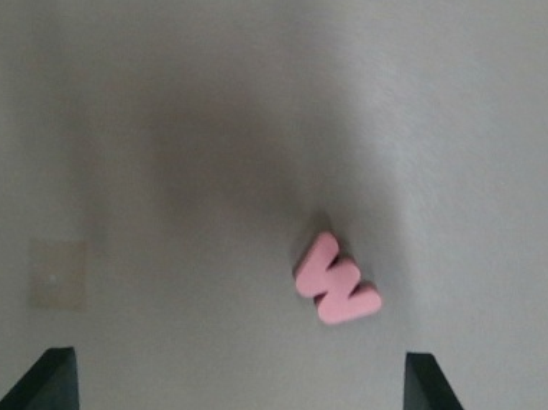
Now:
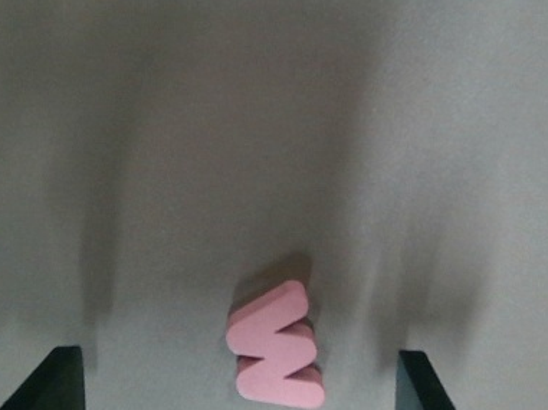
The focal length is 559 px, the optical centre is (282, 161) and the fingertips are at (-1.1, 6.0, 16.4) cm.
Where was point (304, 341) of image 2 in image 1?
[349, 268]
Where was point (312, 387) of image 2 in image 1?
[371, 295]
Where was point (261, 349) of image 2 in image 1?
[322, 284]
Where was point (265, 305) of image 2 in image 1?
[311, 256]
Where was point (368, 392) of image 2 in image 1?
[411, 281]
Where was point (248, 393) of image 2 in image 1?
[329, 318]
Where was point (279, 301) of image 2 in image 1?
[319, 249]
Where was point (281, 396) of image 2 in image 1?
[352, 310]
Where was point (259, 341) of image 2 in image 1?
[319, 280]
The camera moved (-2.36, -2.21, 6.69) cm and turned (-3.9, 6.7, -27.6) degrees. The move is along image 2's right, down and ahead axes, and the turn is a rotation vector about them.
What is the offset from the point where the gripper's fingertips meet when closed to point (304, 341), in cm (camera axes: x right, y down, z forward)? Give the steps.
In image 1: (349, 268)
Lens distortion: small
Without the rotation = (349, 268) rotated by (3.9, -6.7, 27.6) degrees = (238, 233)
Parallax in y = 233 - 341 = -108 px
Pixels from centre = 233 - 161 = 72 px
Depth = (focal length × move down - pixels from centre × move ahead) / parallax = (559 × (-2.21) - 72 × 6.69) / (-108) = (-1235.39 - 481.68) / (-108) = -1717.07 / (-108) = 15.9 cm
Right of the camera = (x - centre x) × depth / focal length = (304 - 282) × 15.9 / 559 = 0.6 cm
Down from the camera = (y - centre y) × depth / focal length = (341 - 161) × 15.9 / 559 = 5.1 cm
From the fingertips = (right, down, depth) - fingertips = (0.6, 5.1, 15.9) - (-1.1, 6.0, 16.4) = (1.7, -0.9, -0.5) cm
Between the fingers? yes
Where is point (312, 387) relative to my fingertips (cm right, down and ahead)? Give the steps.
In image 1: (371, 295)
Lens distortion: small
Without the rotation = (371, 295) rotated by (3.9, -6.7, 27.6) degrees = (245, 266)
Parallax in y = 266 - 387 = -121 px
Pixels from centre = 266 - 161 = 105 px
Depth = (focal length × move down - pixels from centre × move ahead) / parallax = (559 × (-2.21) - 105 × 6.69) / (-121) = (-1235.39 - 702.45) / (-121) = -1937.84 / (-121) = 16.0 cm
Right of the camera = (x - centre x) × depth / focal length = (312 - 282) × 16.0 / 559 = 0.9 cm
Down from the camera = (y - centre y) × depth / focal length = (387 - 161) × 16.0 / 559 = 6.5 cm
From the fingertips = (right, down, depth) - fingertips = (0.9, 6.5, 16.0) - (-1.1, 6.0, 16.4) = (2.0, 0.5, -0.4) cm
Between the fingers? yes
